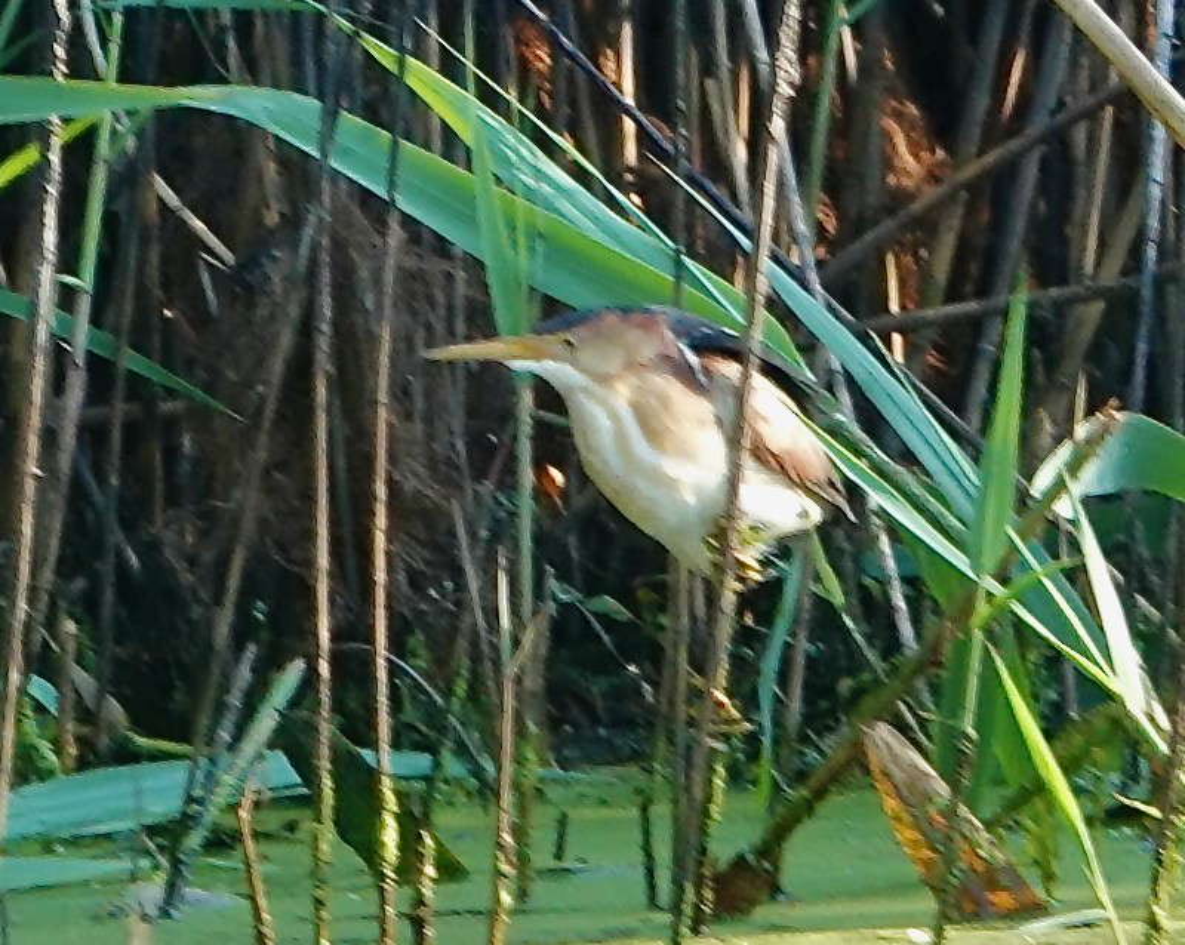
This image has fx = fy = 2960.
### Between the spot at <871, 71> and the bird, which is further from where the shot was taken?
My answer is the spot at <871, 71>.

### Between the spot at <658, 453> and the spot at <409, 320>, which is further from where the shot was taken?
My answer is the spot at <409, 320>.

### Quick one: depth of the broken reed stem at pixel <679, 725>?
Depth: 1048 mm.

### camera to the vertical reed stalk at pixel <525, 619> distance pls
Somewhere near 1058 mm.

